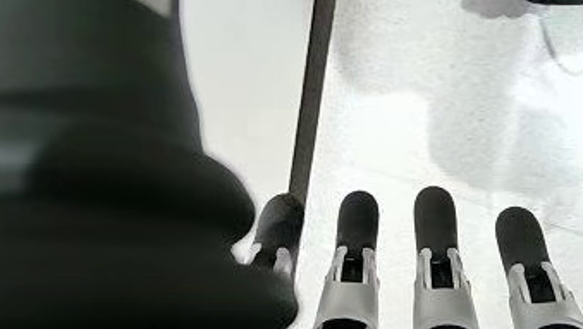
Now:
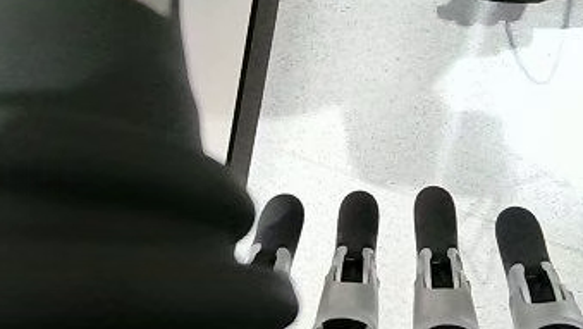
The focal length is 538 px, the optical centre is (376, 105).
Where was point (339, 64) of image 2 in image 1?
[394, 74]
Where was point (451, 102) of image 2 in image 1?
[508, 107]
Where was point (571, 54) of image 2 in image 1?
out of view
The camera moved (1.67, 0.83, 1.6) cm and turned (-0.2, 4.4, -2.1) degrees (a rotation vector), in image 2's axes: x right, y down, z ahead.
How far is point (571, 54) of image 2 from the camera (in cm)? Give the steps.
In image 1: out of view, so can't triangulate
Depth by eye: about 56.5 cm
